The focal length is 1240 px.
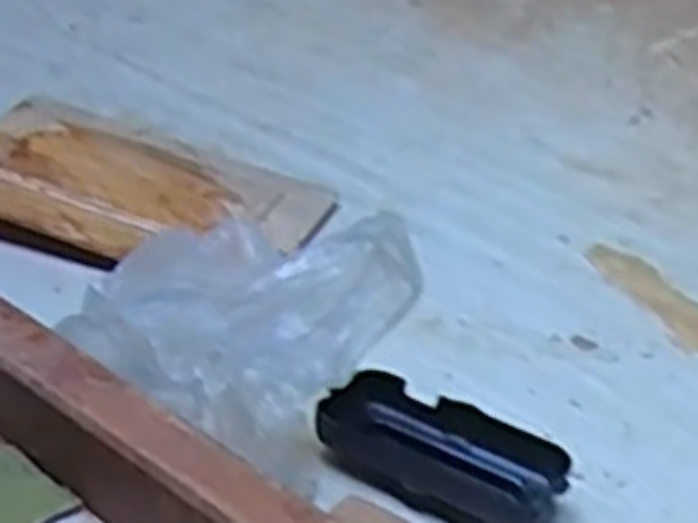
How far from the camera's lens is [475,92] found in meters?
0.97

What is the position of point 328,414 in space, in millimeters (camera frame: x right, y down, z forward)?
(-9, 69, 562)

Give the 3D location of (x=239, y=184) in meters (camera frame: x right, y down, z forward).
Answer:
(-0.068, -0.048, 0.769)

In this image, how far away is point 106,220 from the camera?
697 mm

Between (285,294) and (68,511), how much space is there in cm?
13.1

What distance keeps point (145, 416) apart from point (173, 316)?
4.4cm

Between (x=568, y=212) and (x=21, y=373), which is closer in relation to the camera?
(x=21, y=373)

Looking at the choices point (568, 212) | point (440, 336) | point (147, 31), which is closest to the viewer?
point (440, 336)

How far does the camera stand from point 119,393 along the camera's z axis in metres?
0.51

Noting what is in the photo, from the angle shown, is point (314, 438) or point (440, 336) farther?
point (440, 336)

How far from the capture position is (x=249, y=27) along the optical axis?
103.4 centimetres

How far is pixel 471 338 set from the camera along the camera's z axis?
2.204 ft

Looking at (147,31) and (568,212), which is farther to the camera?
(147,31)

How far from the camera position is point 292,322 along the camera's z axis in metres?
0.52

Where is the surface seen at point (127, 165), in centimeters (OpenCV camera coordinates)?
(-13.5, -5.9, 75.1)

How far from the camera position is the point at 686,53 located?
111.0cm

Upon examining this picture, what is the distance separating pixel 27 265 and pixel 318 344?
23.1 centimetres

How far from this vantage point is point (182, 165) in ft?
2.54

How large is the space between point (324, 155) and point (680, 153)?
0.866ft

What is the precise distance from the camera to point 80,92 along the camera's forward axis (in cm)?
93.1

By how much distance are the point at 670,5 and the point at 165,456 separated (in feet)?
2.85

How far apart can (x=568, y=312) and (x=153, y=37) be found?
449 mm

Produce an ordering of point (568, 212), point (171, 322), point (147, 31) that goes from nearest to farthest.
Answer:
point (171, 322)
point (568, 212)
point (147, 31)
